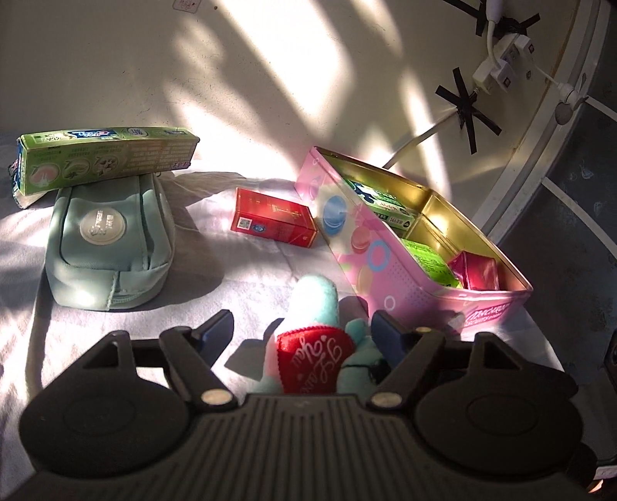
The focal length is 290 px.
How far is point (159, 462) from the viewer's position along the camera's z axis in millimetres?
38

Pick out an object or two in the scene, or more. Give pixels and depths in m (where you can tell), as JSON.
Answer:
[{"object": "red box", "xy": [274, 216], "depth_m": 0.293}, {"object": "teal plush toy", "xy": [314, 293]}, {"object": "mint pouch", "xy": [108, 239], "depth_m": 0.161}, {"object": "pink biscuit tin", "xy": [386, 262], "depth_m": 0.252}, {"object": "green toothpaste box", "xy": [104, 158], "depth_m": 0.200}]

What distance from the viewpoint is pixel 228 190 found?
1.153ft

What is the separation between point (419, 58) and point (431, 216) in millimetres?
327

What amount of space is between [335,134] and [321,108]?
0.053 meters

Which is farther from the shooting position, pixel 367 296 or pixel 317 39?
pixel 317 39

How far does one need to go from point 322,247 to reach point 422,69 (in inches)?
13.99

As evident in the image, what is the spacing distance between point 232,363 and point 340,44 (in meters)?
0.416

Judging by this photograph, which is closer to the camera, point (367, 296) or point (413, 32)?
point (367, 296)

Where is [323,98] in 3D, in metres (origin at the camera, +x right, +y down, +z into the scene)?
(0.034, -0.226, 0.394)

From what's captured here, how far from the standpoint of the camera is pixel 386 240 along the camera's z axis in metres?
0.254

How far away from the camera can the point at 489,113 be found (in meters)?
0.473

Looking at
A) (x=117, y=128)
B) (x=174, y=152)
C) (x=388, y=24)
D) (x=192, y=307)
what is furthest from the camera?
(x=388, y=24)

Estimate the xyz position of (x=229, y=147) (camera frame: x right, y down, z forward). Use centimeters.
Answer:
(-10.8, -15.2, 40.7)

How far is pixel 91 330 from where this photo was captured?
143 millimetres

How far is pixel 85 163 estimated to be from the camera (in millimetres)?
183

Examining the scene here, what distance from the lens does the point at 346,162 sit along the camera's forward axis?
46.7 cm

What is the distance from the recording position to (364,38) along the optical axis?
0.337 m
